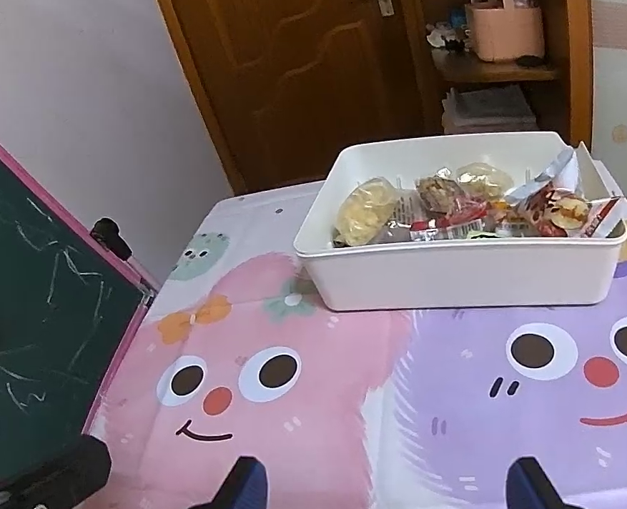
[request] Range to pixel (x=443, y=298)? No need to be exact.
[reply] Looks like 41 cm.
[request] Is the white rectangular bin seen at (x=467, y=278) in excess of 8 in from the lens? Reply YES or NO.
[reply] YES
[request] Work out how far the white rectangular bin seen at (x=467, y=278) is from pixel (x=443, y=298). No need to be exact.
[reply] About 4 cm, straight-line.
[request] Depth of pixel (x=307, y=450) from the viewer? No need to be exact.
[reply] Looks like 34 cm.
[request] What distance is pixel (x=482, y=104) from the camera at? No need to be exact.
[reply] About 130 cm.
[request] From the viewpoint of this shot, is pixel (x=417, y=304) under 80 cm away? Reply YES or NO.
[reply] YES
